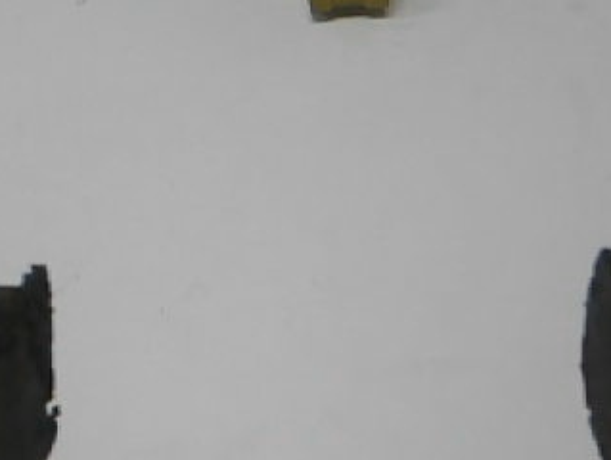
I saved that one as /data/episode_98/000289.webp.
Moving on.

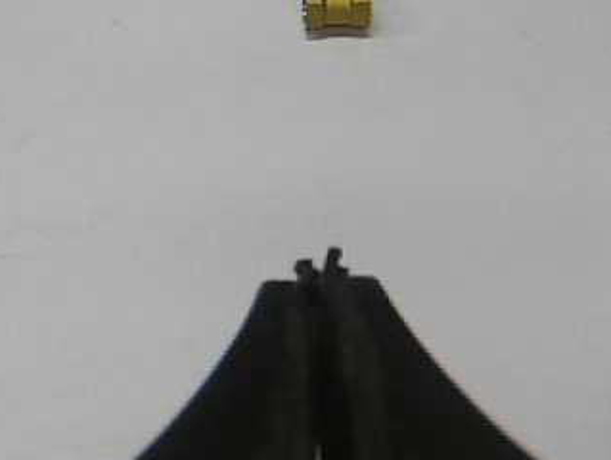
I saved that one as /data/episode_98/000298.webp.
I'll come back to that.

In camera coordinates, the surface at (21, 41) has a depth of 47cm.
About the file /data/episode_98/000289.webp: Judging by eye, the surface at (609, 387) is 11cm from the camera.
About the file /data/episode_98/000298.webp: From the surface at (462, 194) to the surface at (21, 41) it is 23cm.
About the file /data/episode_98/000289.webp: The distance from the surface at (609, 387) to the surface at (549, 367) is 24cm.
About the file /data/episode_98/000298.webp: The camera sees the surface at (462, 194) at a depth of 42cm.
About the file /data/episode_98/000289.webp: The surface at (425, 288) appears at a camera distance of 35cm.
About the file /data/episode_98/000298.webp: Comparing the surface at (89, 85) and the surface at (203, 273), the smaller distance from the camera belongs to the surface at (203, 273).
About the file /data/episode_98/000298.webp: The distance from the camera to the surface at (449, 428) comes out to 9cm.
